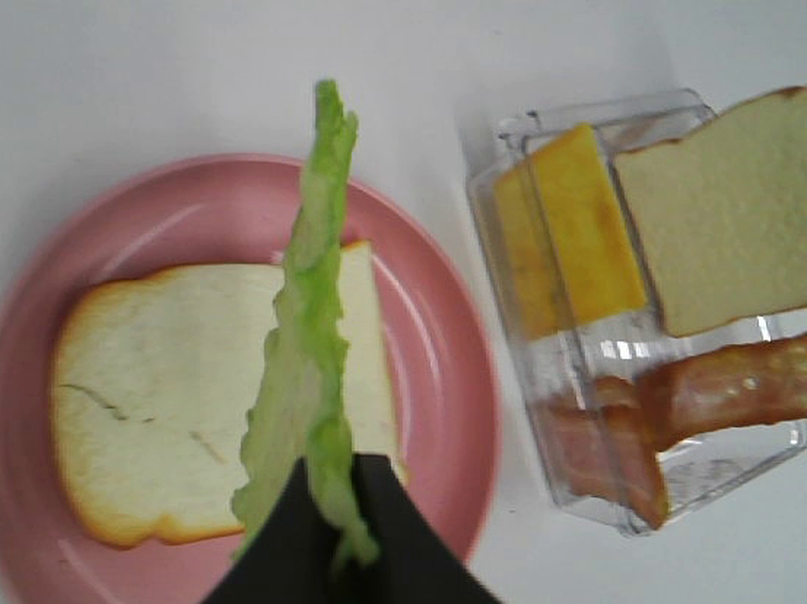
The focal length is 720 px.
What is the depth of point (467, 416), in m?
0.324
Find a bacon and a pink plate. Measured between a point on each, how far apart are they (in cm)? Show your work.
Bacon: at (734, 385), depth ≈ 39.2 cm
Pink plate: at (101, 601), depth ≈ 25.9 cm
Difference in the image plane ≈ 30.5 cm
Depth difference = 39.2 - 25.9 = 13.3 cm
Total distance = √(difference in the image plane² + depth difference²) = √(30.5² + 13.3²) = 33.3 cm
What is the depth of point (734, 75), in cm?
46.9
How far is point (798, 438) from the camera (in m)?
0.374
